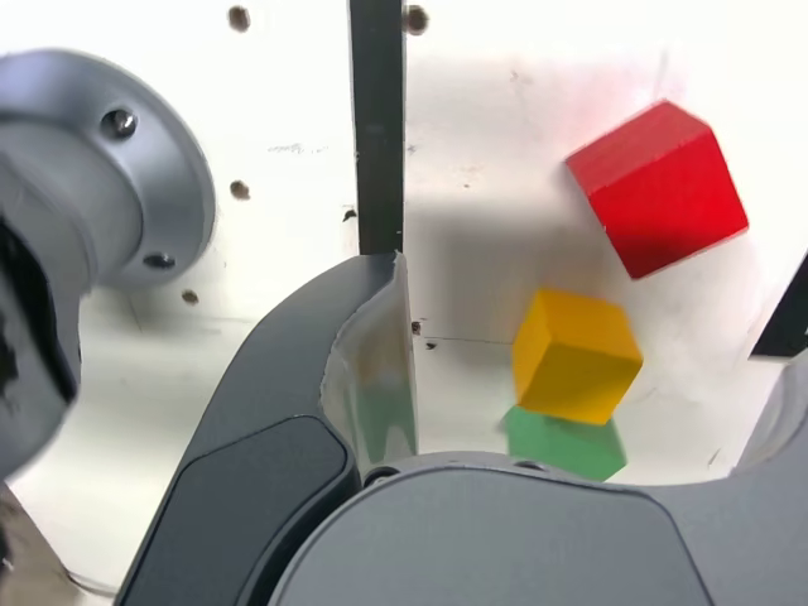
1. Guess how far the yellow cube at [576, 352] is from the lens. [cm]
19.7 centimetres
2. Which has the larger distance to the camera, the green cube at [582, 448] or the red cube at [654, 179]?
the green cube
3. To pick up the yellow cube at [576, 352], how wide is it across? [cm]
5.7 centimetres
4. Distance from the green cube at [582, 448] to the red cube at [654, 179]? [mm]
131 millimetres
